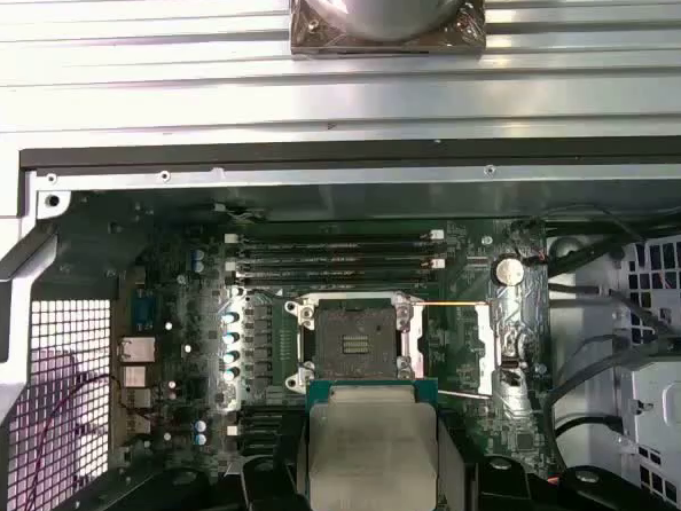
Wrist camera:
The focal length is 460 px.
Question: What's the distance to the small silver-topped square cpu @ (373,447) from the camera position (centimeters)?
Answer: 15.3 cm

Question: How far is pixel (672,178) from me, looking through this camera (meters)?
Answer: 0.188 m

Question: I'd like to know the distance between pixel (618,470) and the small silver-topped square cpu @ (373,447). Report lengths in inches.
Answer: 11.2 in

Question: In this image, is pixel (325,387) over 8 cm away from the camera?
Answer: yes

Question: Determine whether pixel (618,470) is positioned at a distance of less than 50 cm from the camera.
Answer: yes

